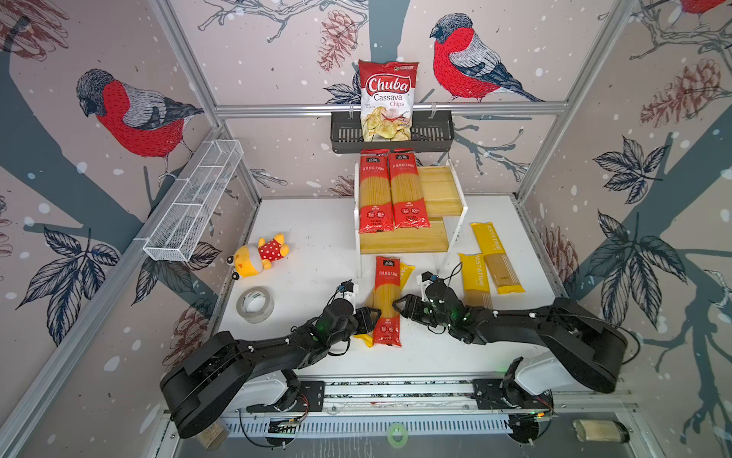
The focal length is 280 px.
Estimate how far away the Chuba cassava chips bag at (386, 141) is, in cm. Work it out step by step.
True span ≈ 14.7 cm
Endpoints: (363, 141), (408, 141)
Span in pixels = 408 - 363 = 45 px
Depth = focal length · true span / span in pixels = 280 · 14.7 / 45 = 91.5 cm
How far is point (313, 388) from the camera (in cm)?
75.4
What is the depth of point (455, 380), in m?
0.777
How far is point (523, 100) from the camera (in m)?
0.950
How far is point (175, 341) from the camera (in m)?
0.766
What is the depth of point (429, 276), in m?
0.833
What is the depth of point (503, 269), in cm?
97.9
